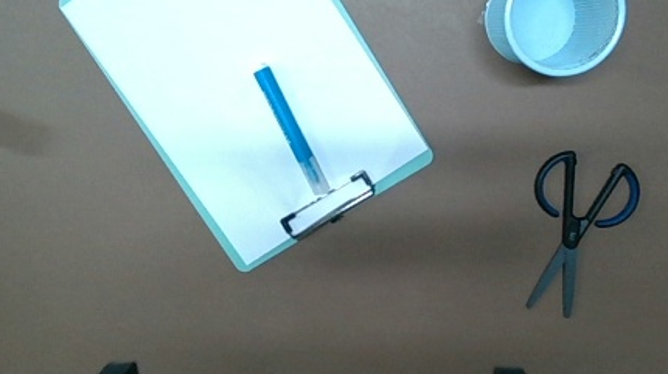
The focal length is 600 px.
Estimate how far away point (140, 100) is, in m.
0.562
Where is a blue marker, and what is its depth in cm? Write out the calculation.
Location: (266, 79)
Opposite edges: (261, 69), (323, 194)
Size in the image = sqrt((323 - 261)^2 + (194 - 69)^2) = 140 px
Actual size: about 12.9 cm
Distance = focal length * actual size / size in the image = 600 * 12.9 / 140 = 55.3 cm
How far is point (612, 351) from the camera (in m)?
0.594
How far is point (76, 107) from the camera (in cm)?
56.7
